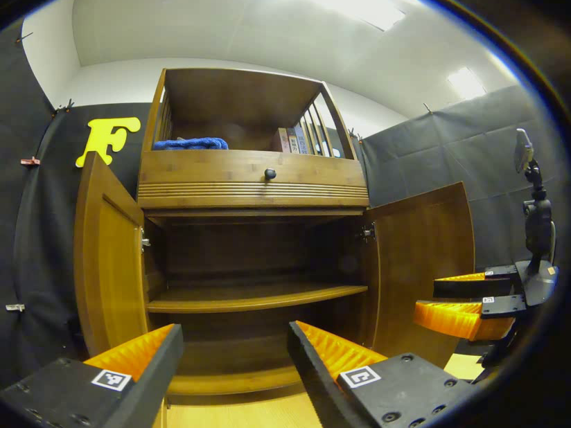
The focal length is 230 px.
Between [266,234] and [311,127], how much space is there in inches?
23.69

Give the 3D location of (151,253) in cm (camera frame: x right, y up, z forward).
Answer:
(-32.2, -10.9, 46.0)

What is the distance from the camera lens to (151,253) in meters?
0.459

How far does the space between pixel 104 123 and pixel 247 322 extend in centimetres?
131.4

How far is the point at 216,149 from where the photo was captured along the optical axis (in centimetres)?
54.6

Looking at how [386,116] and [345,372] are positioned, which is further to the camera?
[386,116]

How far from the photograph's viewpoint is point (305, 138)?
36.72 inches

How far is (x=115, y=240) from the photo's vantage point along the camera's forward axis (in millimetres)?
211

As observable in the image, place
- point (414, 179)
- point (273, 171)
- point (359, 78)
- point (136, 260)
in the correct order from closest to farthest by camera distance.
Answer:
1. point (136, 260)
2. point (273, 171)
3. point (414, 179)
4. point (359, 78)

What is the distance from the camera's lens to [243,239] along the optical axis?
0.824m

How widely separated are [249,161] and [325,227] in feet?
1.358

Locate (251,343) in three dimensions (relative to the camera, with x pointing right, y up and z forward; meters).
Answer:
(-0.107, -0.599, 0.761)

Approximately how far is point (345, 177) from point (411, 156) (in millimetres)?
1036

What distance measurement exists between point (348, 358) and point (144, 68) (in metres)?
1.924

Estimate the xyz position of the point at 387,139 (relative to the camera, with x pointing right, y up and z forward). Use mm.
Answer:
(795, 621, 1472)

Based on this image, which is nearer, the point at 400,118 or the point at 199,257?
the point at 199,257

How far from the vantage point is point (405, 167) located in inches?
52.58

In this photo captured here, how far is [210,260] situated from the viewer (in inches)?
30.26

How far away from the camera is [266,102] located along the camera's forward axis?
87.9 centimetres

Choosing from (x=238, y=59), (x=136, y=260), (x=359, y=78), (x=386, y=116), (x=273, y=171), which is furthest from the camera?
(x=386, y=116)

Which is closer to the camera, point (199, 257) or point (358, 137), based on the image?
point (199, 257)

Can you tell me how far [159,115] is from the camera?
0.586 meters

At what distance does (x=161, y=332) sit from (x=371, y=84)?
2.996m
